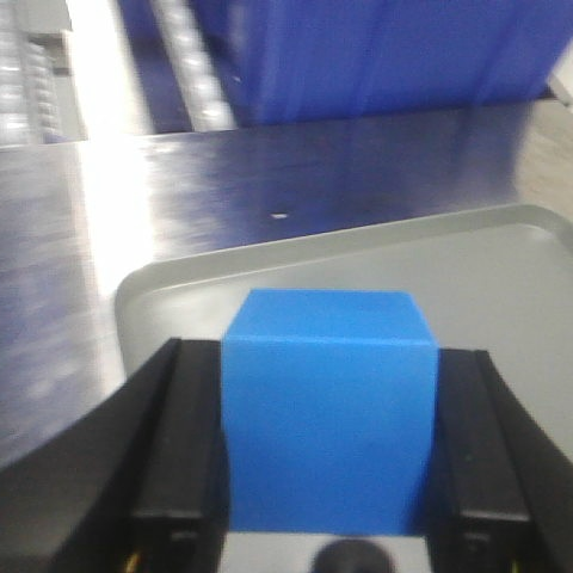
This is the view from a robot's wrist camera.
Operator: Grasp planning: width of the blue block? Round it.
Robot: Approx. 0.03 metres.
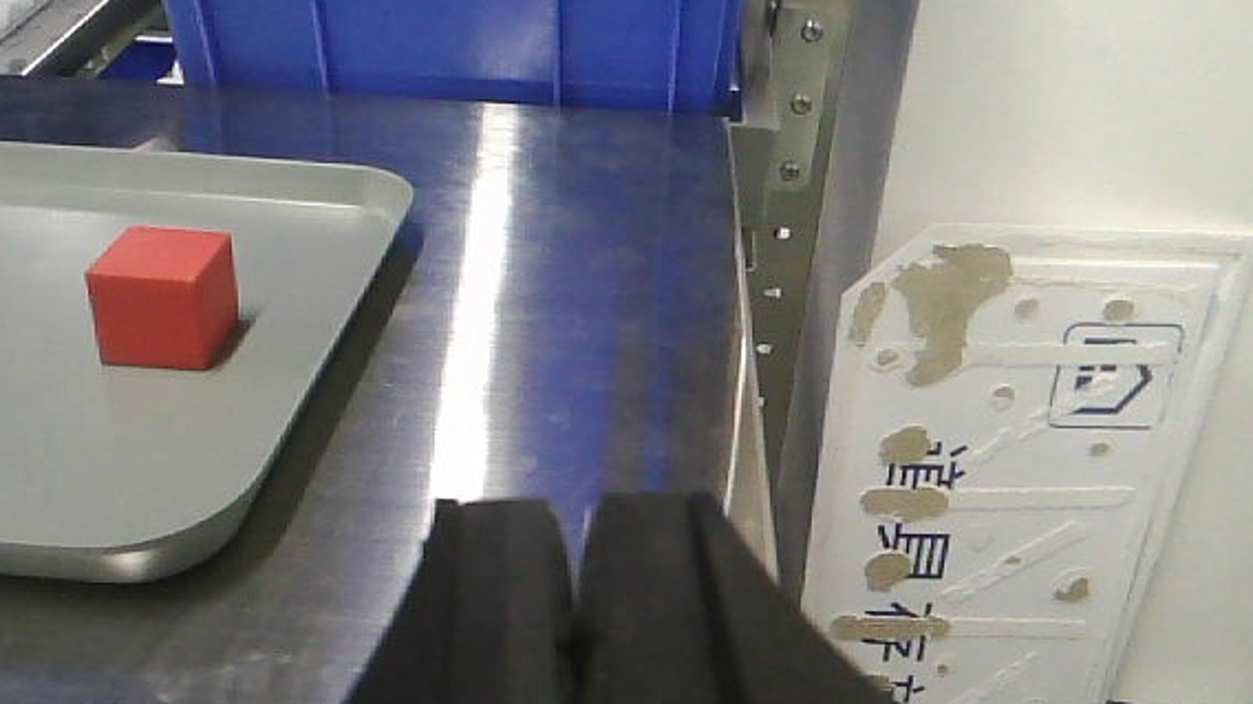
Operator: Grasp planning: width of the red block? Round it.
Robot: Approx. 0.05 metres.
